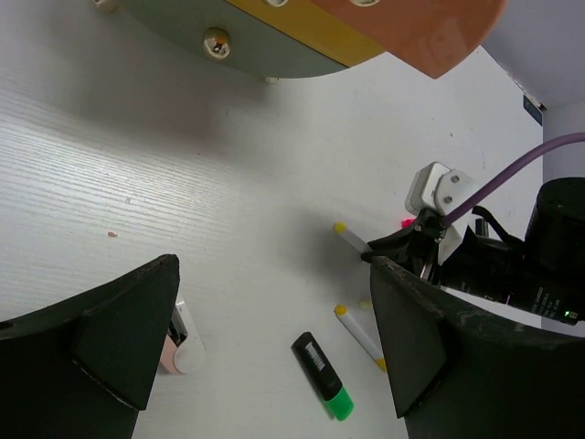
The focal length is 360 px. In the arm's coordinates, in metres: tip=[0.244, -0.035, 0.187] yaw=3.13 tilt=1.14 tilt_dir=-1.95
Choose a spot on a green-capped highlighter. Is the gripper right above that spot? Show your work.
Green-capped highlighter: at (322, 363)
Spot straight below the gripper: (146, 265)
Gap right in the picture ≈ 0.179 m
Gap up in the picture ≈ -0.100 m
Picture right, in the arm's axes = (cos(yaw), sin(yaw)) = (cos(3.13), sin(3.13)) = (-1.000, 0.012)
Picture up, in the arm's axes = (-sin(yaw), cos(yaw)) = (-0.012, -1.000)
Move = gap right × picture right + gap up × picture up = 0.179 × (-1.000, 0.012) + (-0.100) × (-0.012, -1.000) = (-0.178, 0.102) m
Target = tip + move = (0.244, -0.035) + (-0.178, 0.102) = (0.066, 0.067) m
Length of the move = √((-0.178)² + 0.102²) = 0.205 m
Lined up (within 0.02 m)? 0.205 ≥ 0.02, so no
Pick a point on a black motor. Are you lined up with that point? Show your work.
Black motor: at (541, 297)
Spot straight below the gripper: (146, 265)
Gap right in the picture ≈ 0.263 m
Gap up in the picture ≈ -0.026 m
Picture right, in the arm's axes = (cos(yaw), sin(yaw)) = (cos(3.13), sin(3.13)) = (-1.000, 0.012)
Picture up, in the arm's axes = (-sin(yaw), cos(yaw)) = (-0.012, -1.000)
Move = gap right × picture right + gap up × picture up = 0.263 × (-1.000, 0.012) + (-0.026) × (-0.012, -1.000) = (-0.263, 0.029) m
Target = tip + move = (0.244, -0.035) + (-0.263, 0.029) = (-0.019, -0.006) m
Length of the move = √((-0.263)² + 0.029²) = 0.265 m
Lined up (within 0.02 m)? 0.265 ≥ 0.02, so no
